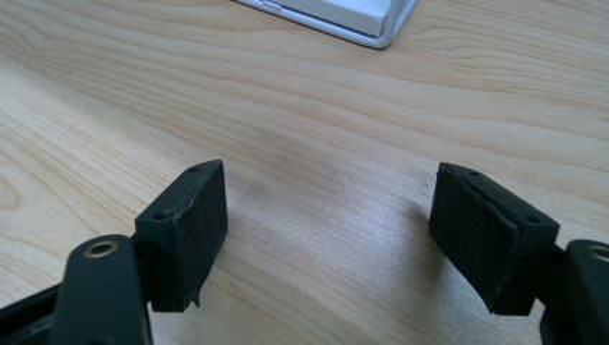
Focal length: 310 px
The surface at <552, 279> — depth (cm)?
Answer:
Roughly 6.2 cm from the viewpoint.
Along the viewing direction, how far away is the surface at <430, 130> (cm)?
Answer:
Somewhere near 12.5 cm.
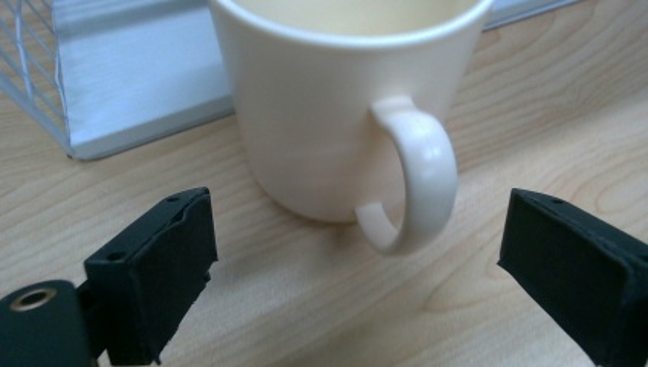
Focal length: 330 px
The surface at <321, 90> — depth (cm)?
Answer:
Roughly 8.1 cm from the viewpoint.
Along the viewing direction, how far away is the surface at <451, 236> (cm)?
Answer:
Somewhere near 14.5 cm.
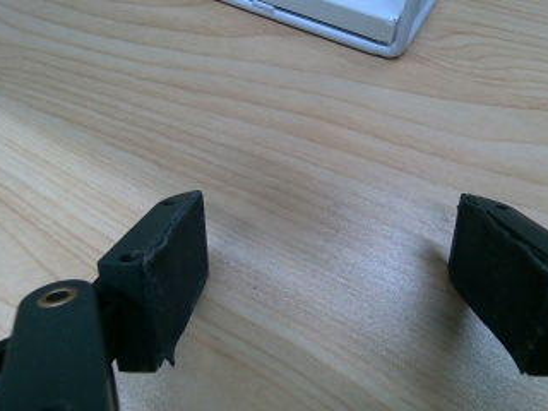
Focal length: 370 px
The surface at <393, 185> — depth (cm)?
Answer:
Roughly 11.7 cm from the viewpoint.
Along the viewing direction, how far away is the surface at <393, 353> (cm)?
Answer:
Somewhere near 9.4 cm.
